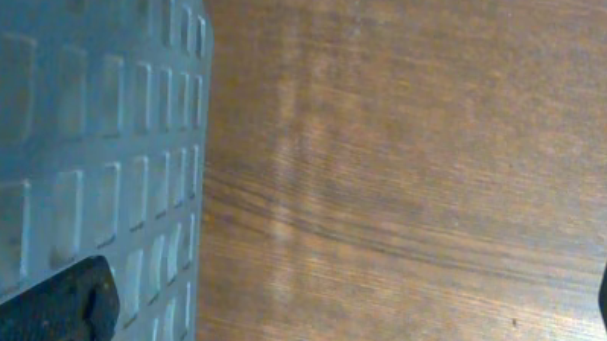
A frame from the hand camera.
- Depth of the grey perforated bin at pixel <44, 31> from the viewer (metres)?
- roughly 0.130 metres
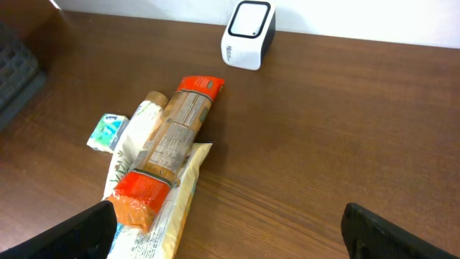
- Depth of the small box at pixel <112, 124> from the viewer (metres)?
- roughly 0.450 metres
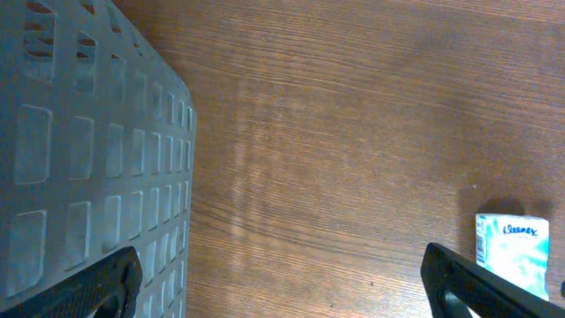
- Depth of the grey perforated bin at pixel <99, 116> from the viewer (metres)?
- roughly 0.131 metres
